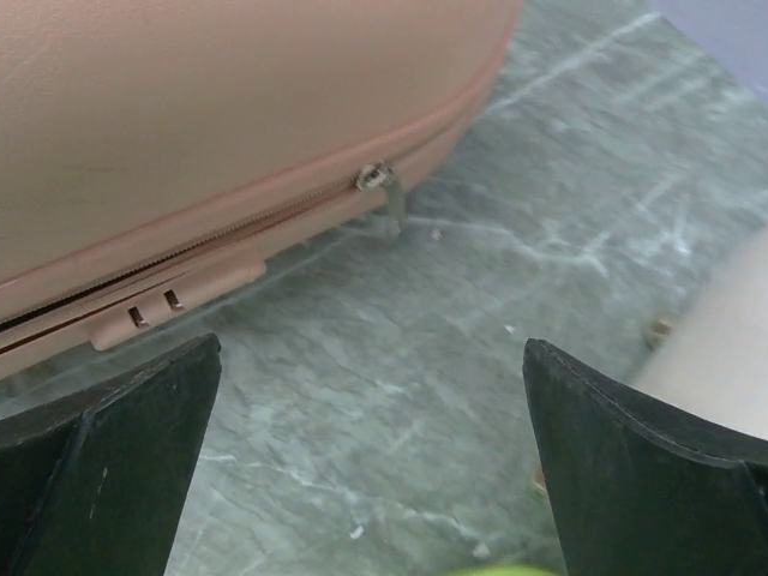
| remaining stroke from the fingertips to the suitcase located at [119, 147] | 1.7 in |
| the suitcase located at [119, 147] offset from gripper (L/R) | 2.8 in to the left |
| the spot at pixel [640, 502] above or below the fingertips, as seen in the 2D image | below |
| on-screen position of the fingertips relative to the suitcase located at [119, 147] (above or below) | below |
